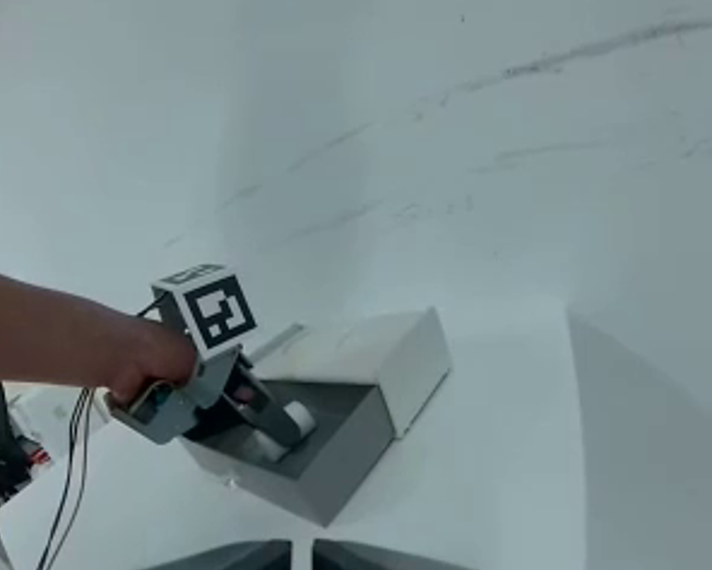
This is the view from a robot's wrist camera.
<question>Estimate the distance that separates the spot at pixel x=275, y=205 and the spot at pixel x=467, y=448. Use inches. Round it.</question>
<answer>18in.</answer>
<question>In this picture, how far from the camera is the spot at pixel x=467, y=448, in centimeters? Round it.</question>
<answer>27cm.</answer>
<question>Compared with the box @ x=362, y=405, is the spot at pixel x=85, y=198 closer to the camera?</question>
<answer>No.</answer>
